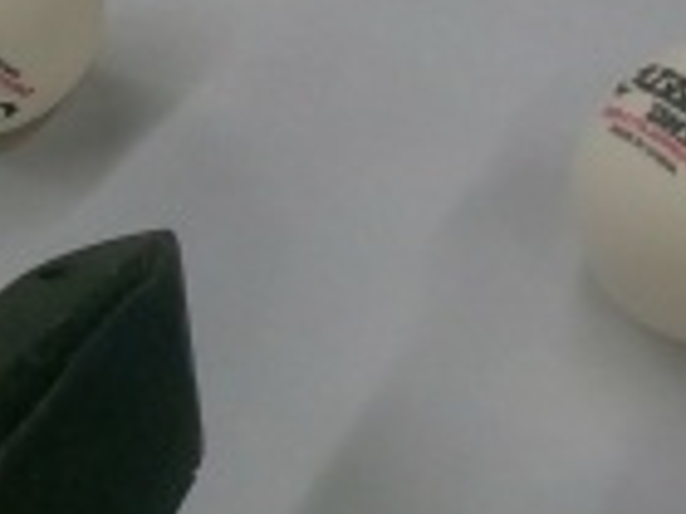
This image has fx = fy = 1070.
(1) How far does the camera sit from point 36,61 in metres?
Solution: 0.148
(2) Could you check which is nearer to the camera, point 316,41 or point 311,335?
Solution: point 311,335
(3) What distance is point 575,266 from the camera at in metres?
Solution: 0.151
